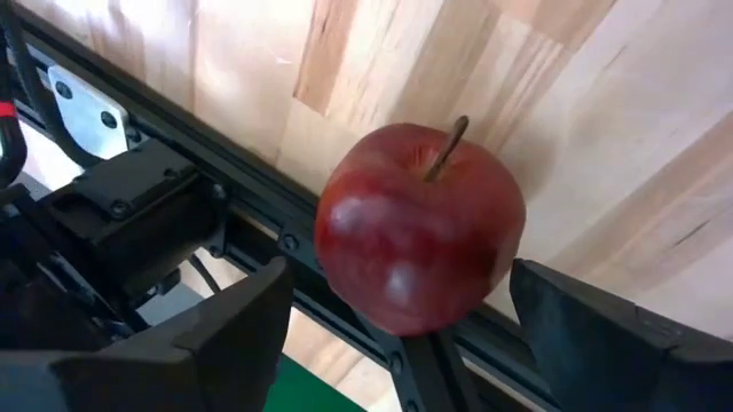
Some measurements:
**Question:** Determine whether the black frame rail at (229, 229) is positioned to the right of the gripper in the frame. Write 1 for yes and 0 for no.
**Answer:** 0

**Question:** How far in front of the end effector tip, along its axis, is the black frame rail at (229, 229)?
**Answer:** around 9.7 centimeters

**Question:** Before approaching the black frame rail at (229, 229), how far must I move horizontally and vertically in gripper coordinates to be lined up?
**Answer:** 9.0 centimeters to the left; 2.7 centimeters down

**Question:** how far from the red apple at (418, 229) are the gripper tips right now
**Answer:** around 1.5 centimeters

